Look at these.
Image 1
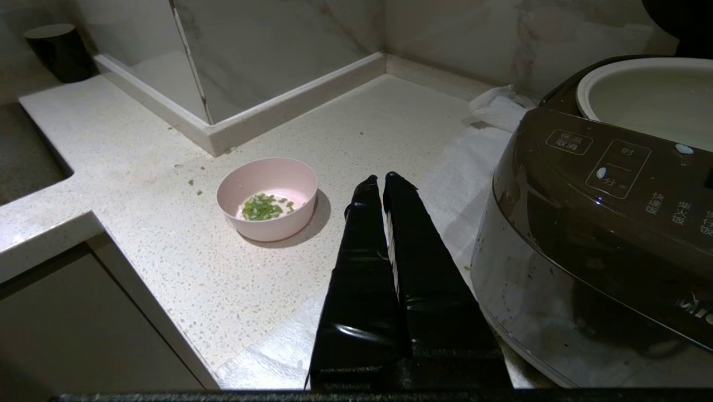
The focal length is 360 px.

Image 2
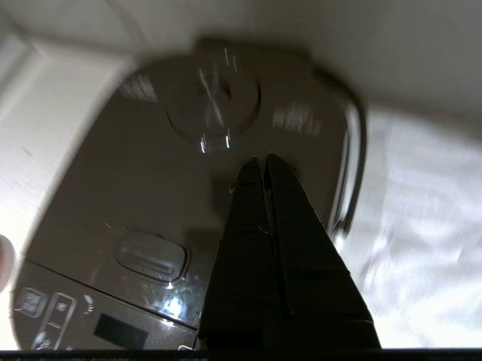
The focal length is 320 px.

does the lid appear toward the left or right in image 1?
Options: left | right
right

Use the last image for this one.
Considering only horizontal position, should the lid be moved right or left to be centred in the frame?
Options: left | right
right

